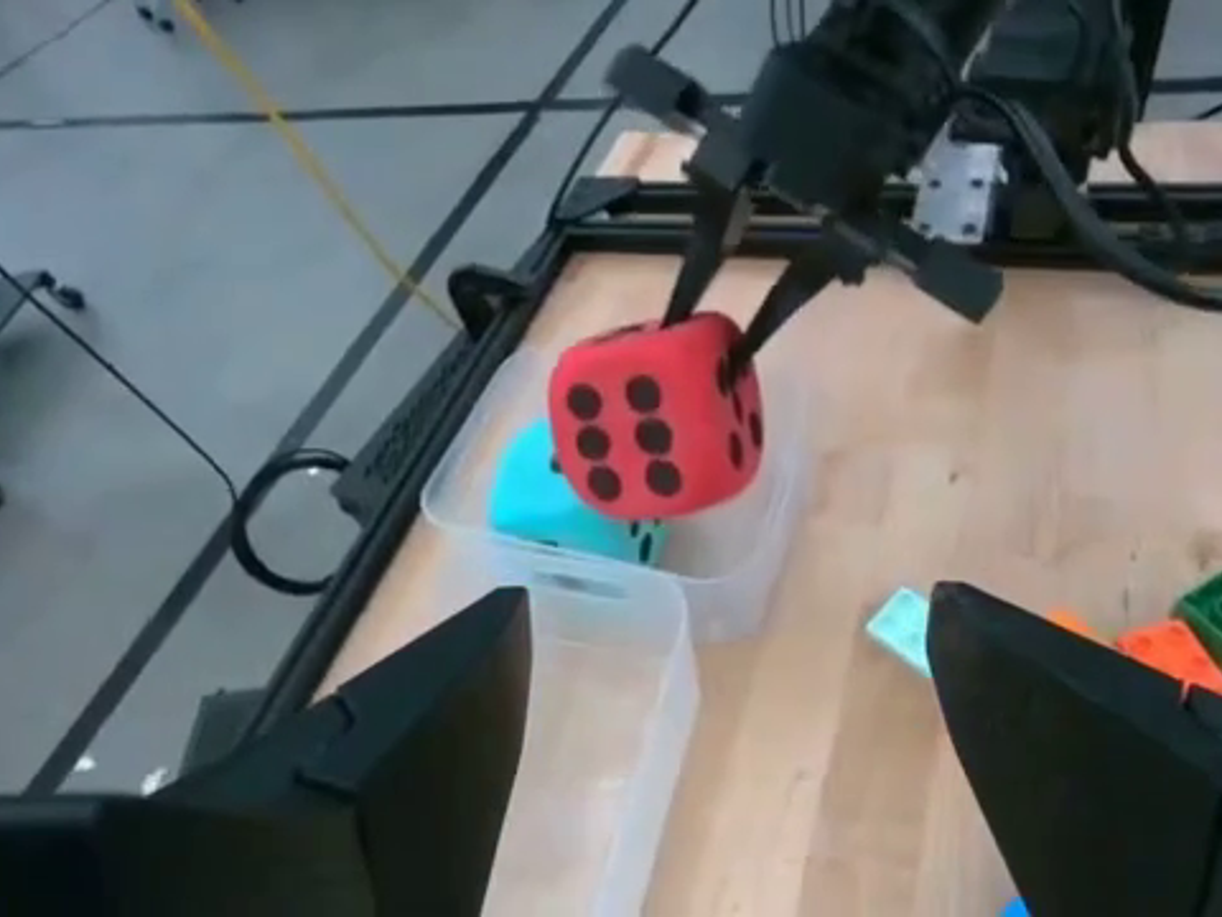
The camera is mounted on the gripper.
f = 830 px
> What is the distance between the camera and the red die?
34.4 cm
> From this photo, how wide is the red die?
9.4 cm
